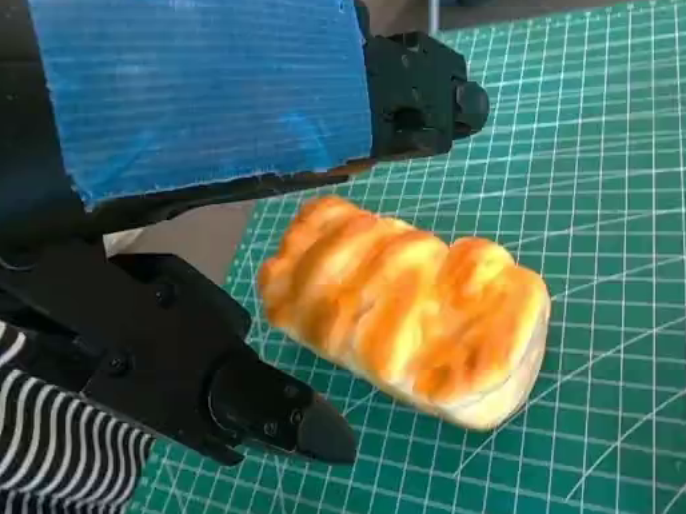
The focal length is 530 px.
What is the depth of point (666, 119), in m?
0.223
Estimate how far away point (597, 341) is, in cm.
18.7
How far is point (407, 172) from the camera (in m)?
0.264
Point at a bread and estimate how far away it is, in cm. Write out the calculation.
Pixel: (442, 322)
Edges: (370, 379), (440, 239)
Span in the image = √((440 - 370)² + (379 - 239)²) = 157 px
Actual span ≈ 5.2 cm
Depth = focal length · actual span / span in the image = 530 · 5.2 / 157 = 17.6 cm
